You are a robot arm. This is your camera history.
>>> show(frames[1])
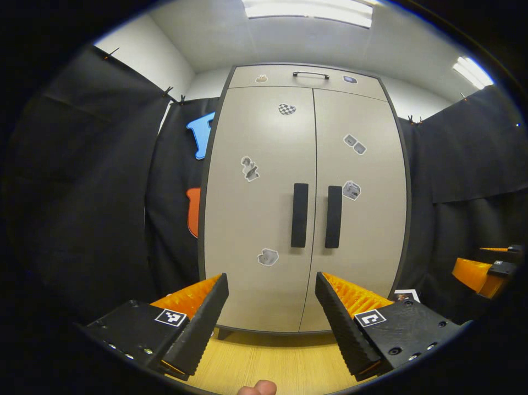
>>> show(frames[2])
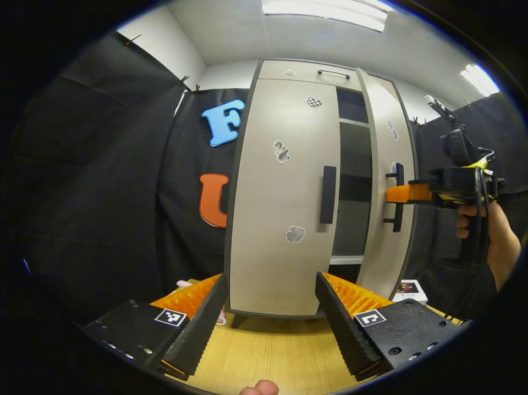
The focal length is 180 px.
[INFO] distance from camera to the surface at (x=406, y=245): 34 cm
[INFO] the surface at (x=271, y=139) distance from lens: 40 cm
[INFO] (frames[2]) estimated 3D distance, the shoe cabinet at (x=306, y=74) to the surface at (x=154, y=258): 113 cm
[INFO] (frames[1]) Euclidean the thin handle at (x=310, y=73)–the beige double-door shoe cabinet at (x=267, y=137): 31 cm
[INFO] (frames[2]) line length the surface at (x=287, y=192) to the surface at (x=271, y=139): 15 cm
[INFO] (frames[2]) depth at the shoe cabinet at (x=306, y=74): 41 cm
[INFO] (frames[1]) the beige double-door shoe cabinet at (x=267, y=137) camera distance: 38 cm
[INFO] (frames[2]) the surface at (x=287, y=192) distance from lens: 39 cm
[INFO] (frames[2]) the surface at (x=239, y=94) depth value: 96 cm
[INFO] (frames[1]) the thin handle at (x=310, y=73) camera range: 40 cm
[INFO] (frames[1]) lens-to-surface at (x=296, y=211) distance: 33 cm
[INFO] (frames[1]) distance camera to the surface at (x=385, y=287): 31 cm
